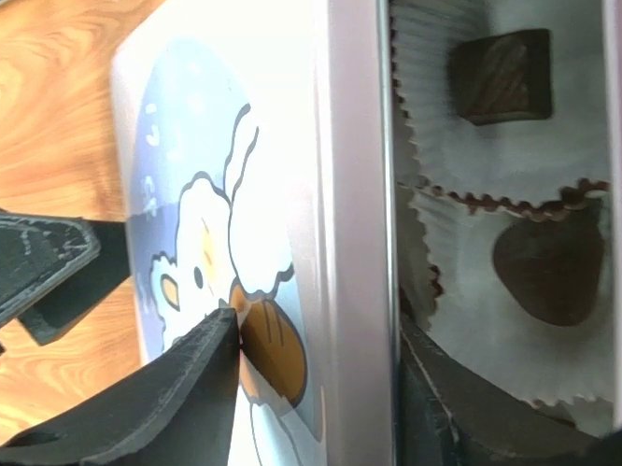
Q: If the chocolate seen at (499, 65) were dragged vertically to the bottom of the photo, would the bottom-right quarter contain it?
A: yes
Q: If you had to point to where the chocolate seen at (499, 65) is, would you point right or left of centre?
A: right
